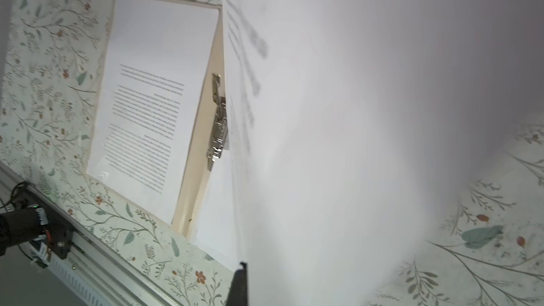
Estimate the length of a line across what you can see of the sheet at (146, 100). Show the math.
Real size: about 29.9 cm
Opposite edges: (125, 197), (168, 2)
Size in pixels = sqrt((168 - 125)^2 + (197 - 2)^2) = 200 px
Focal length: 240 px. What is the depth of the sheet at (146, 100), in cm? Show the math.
Depth = focal length * real size / size in pixels = 240 * 29.9 / 200 = 35.9 cm
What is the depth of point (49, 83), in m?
0.48
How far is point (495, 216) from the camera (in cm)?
21.6
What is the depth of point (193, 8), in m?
0.34
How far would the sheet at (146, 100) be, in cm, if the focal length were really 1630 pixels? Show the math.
Depth = focal length * real size / size in pixels = 1630 * 29.9 / 200 = 243.7 cm
